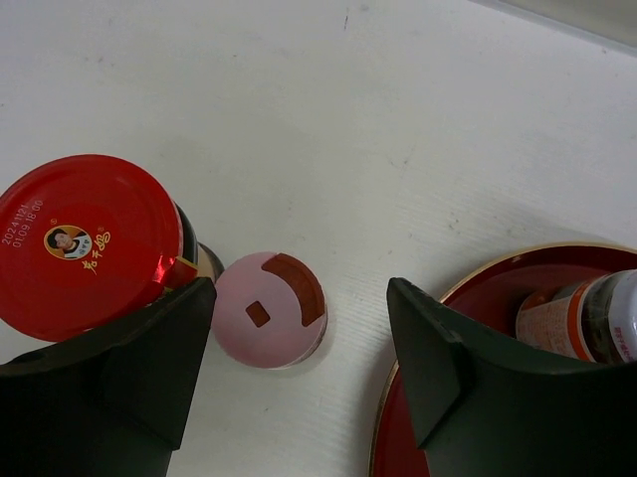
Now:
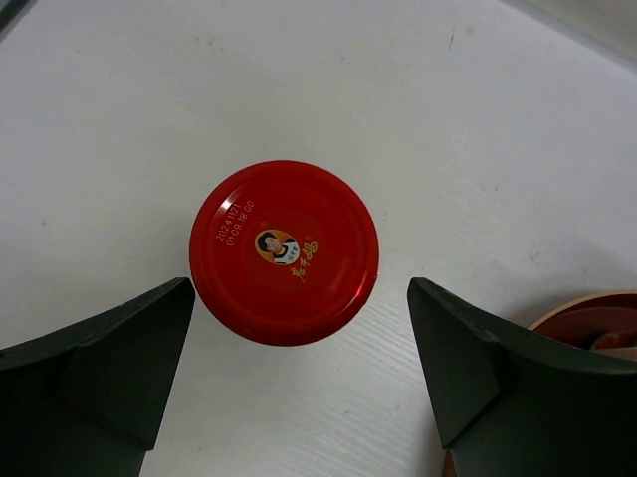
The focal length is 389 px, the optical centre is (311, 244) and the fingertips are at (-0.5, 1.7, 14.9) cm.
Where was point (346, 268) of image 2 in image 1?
[141, 254]
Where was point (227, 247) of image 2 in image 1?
[14, 250]
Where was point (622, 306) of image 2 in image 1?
[548, 262]
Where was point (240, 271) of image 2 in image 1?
[28, 272]
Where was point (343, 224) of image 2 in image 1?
[138, 209]
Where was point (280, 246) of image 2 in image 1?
[71, 240]
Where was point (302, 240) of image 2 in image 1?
[94, 232]
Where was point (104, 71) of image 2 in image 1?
out of view
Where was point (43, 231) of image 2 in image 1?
out of view
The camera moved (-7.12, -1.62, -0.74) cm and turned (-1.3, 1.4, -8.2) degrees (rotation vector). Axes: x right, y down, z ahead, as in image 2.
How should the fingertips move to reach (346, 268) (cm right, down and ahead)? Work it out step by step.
Same point in image 1: (141, 254)
Lens distortion: small
With the camera's turn undone = (141, 254) rotated by (1.3, -1.4, 8.2) degrees = (130, 220)
Parallax in x = 130 - 346 = -216 px
Pixels from centre = 130 - 311 = -181 px
Depth = (focal length * move right - pixels from centre * move ahead) / parallax = (389 * (-7.12) - (-181) * (-0.74)) / (-216) = (-2769.68 - 133.94) / (-216) = -2903.62 / (-216) = 13.4 cm
Right of the camera = (x - centre x) * depth / focal length = (346 - 311) * 13.4 / 389 = 1.2 cm
Down from the camera = (y - centre y) * depth / focal length = (268 - 244) * 13.4 / 389 = 0.8 cm
From the fingertips = (right, down, depth) - fingertips = (1.2, 0.8, 13.4) - (-0.5, 1.7, 14.9) = (1.7, -0.9, -1.5) cm
Between the fingers? maybe
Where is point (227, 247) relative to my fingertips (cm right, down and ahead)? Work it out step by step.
Same point in image 1: (14, 250)
Lens distortion: small
With the camera's turn undone = (14, 250) rotated by (1.3, -1.4, 8.2) degrees = (1, 197)
Parallax in x = 1 - 227 = -226 px
Pixels from centre = 1 - 311 = -310 px
Depth = (focal length * move right - pixels from centre * move ahead) / parallax = (389 * (-7.12) - (-310) * (-0.74)) / (-226) = (-2769.68 - 229.4) / (-226) = -2999.08 / (-226) = 13.3 cm
Right of the camera = (x - centre x) * depth / focal length = (227 - 311) * 13.3 / 389 = -2.9 cm
Down from the camera = (y - centre y) * depth / focal length = (247 - 244) * 13.3 / 389 = 0.1 cm
From the fingertips = (right, down, depth) - fingertips = (-2.9, 0.1, 13.3) - (-0.5, 1.7, 14.9) = (-2.4, -1.6, -1.6) cm
Between the fingers? no
